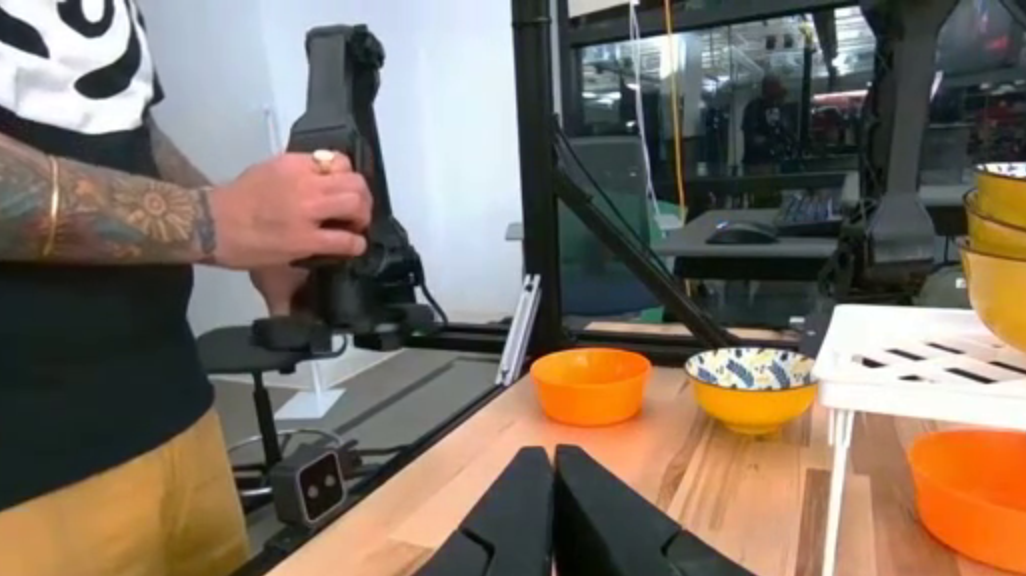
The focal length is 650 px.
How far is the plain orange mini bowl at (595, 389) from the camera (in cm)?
62.6
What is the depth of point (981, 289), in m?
0.279
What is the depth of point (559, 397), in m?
0.629
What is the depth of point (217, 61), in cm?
254.9
